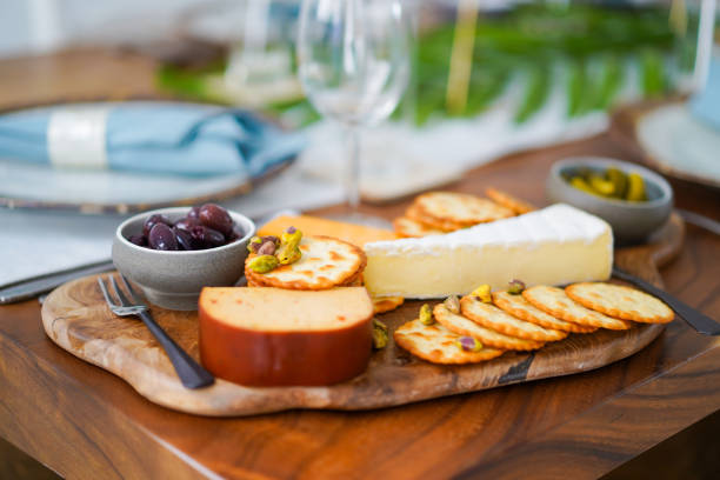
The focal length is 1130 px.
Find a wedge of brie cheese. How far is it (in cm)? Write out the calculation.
Pixel: (493, 255)
Endpoints: (364, 274), (611, 239)
Apparent size = √((611 - 364)² + (274 - 239)²) = 249 px
Actual size ≈ 14.0 cm
Distance = focal length · actual size / apparent size = 1130 · 14.0 / 249 = 63.5 cm
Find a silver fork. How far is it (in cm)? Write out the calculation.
Pixel: (165, 340)
Endpoints: (100, 277), (206, 385)
Apparent size = √((206 - 100)² + (385 - 277)²) = 151 px
Actual size ≈ 7.2 cm
Distance = focal length · actual size / apparent size = 1130 · 7.2 / 151 = 53.9 cm
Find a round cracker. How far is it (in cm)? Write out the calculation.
Pixel: (314, 266)
Endpoints: (248, 280), (364, 255)
Apparent size = √((364 - 248)² + (280 - 255)²) = 119 px
Actual size ≈ 6.0 cm
Distance = focal length · actual size / apparent size = 1130 · 6.0 / 119 = 57.0 cm
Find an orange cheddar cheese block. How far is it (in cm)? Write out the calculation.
Pixel: (285, 334)
Endpoints: (199, 333), (371, 335)
Apparent size = √((371 - 199)² + (335 - 333)²) = 172 px
Actual size ≈ 8.0 cm
Distance = focal length · actual size / apparent size = 1130 · 8.0 / 172 = 52.6 cm
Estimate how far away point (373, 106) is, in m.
0.73
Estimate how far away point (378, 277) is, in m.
0.62
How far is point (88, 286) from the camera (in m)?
0.61
